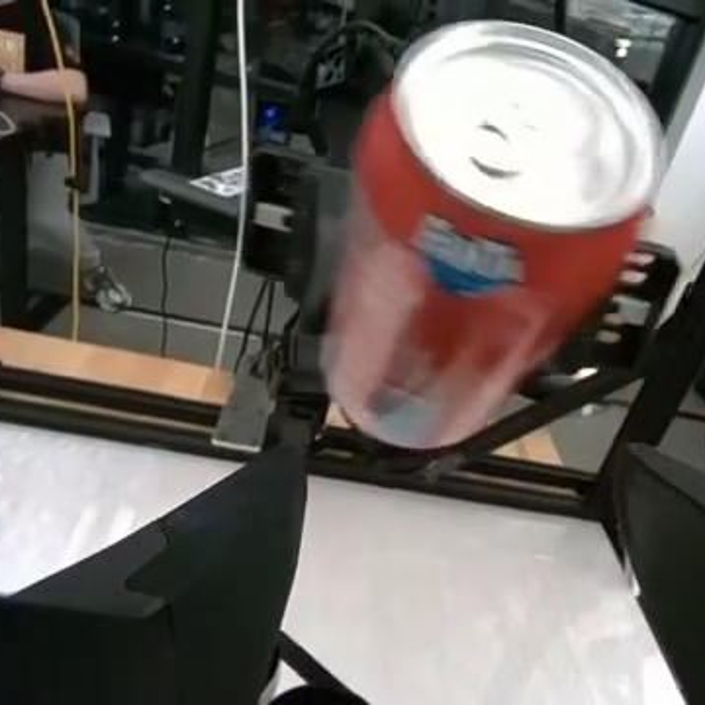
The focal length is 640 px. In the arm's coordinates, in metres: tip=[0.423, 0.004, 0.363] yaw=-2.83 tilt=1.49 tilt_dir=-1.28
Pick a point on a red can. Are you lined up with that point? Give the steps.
Red can: pixel (508, 159)
Spot straight below the gripper: below the image
Gap right in the image ≈ -0.001 m
Gap up in the image ≈ 0.035 m
Image right, in the arm's axes = (cos(yaw), sin(yaw)) = (cos(-2.83), sin(-2.83)) = (-0.952, -0.307)
Image up, in the arm's axes = (-sin(yaw), cos(yaw)) = (0.307, -0.952)
Move = gap right * image right + gap up * image up = -0.001 * (-0.952, -0.307) + 0.035 * (0.307, -0.952) = (0.012, -0.033) m
Target = tip + move = (0.423, 0.004) + (0.012, -0.033) = (0.435, -0.029) m
Distance to move = sqrt(0.012^2 + (-0.033)^2) = 0.035 m
Lined up (within 0.02 m)? 0.035 >= 0.02, so no
